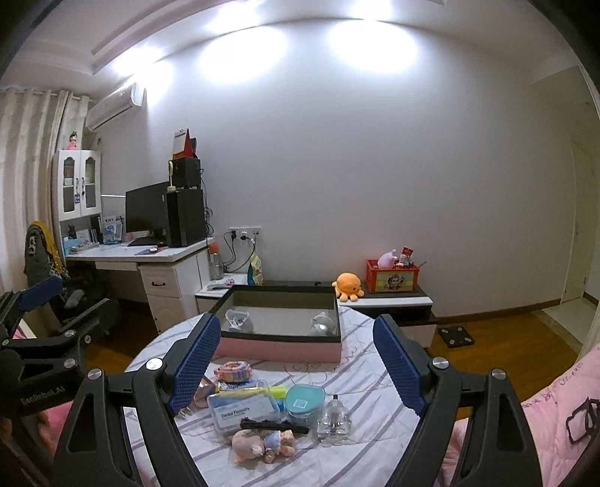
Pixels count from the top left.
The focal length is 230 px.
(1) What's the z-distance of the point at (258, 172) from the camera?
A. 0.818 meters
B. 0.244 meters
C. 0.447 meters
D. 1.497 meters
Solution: D
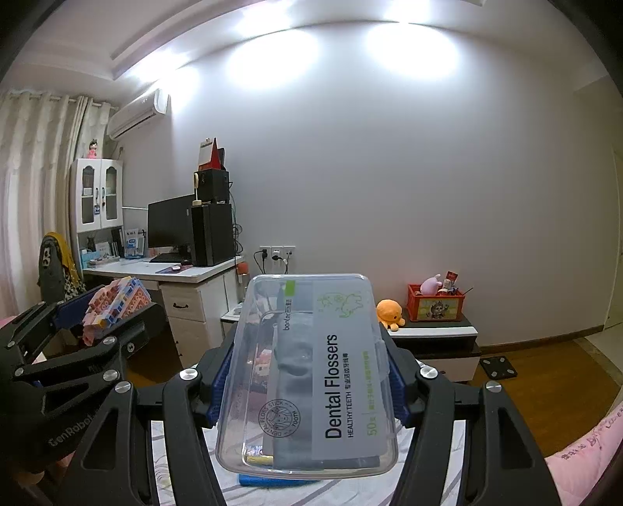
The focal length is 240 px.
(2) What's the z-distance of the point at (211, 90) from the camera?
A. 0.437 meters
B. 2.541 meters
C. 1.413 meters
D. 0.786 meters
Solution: C
